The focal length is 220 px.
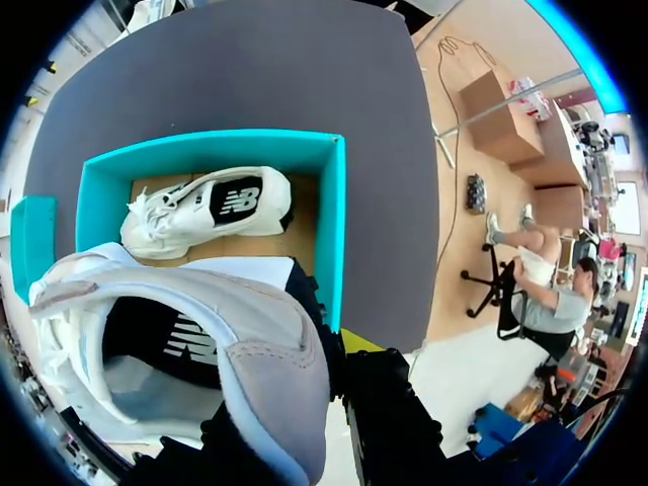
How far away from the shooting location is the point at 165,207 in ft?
0.699

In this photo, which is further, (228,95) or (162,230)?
(228,95)

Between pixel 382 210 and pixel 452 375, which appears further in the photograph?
pixel 452 375

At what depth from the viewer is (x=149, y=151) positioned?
0.174 meters

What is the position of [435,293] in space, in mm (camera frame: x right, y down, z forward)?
(747, 296, 1245)

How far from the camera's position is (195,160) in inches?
9.30

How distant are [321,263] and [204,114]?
0.339m

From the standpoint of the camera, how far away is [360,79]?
329 mm

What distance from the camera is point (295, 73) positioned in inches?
12.19

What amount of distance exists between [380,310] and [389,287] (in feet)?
0.149

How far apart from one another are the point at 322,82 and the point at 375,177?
0.216 m

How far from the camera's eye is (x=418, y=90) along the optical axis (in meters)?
0.349

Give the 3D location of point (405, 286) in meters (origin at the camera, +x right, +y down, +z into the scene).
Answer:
(0.153, 0.070, 0.370)

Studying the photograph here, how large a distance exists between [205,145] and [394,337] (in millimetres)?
435

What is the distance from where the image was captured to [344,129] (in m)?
0.332

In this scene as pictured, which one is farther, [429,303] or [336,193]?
[429,303]

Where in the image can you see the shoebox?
(336, 233)

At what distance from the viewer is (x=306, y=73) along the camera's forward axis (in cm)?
31.3
